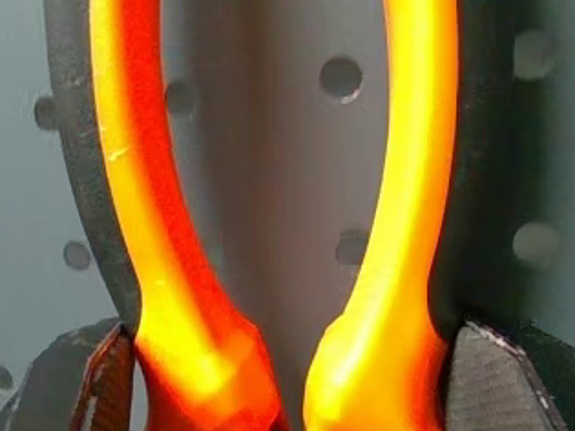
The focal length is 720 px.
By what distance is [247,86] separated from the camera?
0.349ft

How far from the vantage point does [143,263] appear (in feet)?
0.281

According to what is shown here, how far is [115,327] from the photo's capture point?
0.280ft

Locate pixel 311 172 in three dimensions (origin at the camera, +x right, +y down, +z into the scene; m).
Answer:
(0.003, -0.006, 0.107)

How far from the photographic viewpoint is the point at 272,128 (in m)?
0.107

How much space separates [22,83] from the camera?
11.4 cm

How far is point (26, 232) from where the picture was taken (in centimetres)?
12.1

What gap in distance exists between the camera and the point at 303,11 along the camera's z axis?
0.101m

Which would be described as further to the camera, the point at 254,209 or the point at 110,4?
the point at 254,209

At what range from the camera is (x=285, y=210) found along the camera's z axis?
4.29 inches

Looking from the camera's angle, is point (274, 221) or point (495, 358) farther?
point (274, 221)

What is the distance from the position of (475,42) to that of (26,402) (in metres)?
0.062

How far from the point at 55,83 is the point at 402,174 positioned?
4.2 cm

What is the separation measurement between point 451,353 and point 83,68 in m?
0.057

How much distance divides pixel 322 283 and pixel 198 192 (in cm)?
2.4

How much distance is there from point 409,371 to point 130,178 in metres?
0.041

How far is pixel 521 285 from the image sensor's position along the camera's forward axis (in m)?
0.103

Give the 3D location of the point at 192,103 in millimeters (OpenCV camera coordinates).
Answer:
(-15, -17, 109)

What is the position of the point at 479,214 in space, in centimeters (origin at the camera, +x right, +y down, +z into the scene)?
(2.2, 0.0, 8.7)

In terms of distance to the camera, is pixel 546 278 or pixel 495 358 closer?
pixel 495 358

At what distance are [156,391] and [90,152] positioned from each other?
31mm
